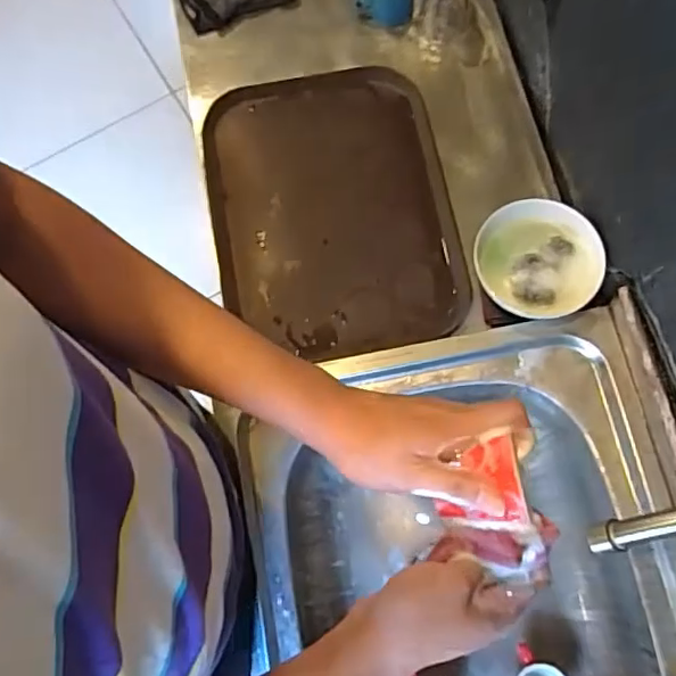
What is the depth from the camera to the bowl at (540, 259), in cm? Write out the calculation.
Edges: (473, 260), (607, 260)
Physical size across the line of sight ~ 16.0 cm
Size in the image = 607 - 473 = 134 px
Focal length ~ 630 px
Distance from the camera = focal length * physical size / size in the image = 630 * 16.0 / 134 = 75.2 cm
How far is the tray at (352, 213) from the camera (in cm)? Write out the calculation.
Edges: (310, 76), (358, 355)
Physical size across the line of sight ~ 37.5 cm
Size in the image = sqrt((358 - 310)**2 + (355 - 76)**2) = 283 px
Distance from the camera = focal length * physical size / size in the image = 630 * 37.5 / 283 = 83.5 cm
